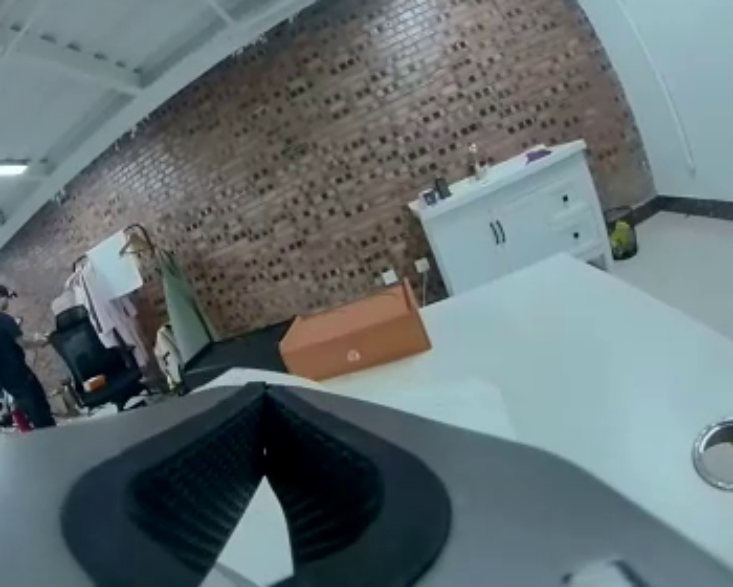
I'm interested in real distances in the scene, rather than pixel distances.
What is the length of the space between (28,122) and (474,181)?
11.688 ft

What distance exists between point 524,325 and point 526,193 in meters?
1.437

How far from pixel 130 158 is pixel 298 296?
75.17 inches

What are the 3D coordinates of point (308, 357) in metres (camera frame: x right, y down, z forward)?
(-0.091, 0.107, 0.522)

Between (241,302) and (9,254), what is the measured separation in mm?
3615

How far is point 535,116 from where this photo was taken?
6.149 ft

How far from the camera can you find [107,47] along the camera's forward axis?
1318 millimetres

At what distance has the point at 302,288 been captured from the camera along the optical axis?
2.334m

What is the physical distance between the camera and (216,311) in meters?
2.444

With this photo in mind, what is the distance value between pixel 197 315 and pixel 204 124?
58.00 inches

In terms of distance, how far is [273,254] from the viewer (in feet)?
7.416

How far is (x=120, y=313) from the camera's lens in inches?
82.68

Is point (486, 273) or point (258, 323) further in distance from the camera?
point (258, 323)

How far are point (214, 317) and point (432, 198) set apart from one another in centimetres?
192.6

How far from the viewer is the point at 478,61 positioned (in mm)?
1773

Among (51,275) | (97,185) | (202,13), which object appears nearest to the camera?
(202,13)

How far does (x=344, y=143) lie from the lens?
1.981 m

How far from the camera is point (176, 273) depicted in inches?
78.01

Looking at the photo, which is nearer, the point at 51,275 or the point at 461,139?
the point at 461,139

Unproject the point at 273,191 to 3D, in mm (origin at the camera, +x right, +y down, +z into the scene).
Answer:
(-646, -723, 2105)

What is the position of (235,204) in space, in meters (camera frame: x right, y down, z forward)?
(-0.959, -0.656, 2.145)

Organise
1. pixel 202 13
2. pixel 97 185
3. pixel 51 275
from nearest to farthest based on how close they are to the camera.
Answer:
pixel 202 13
pixel 97 185
pixel 51 275
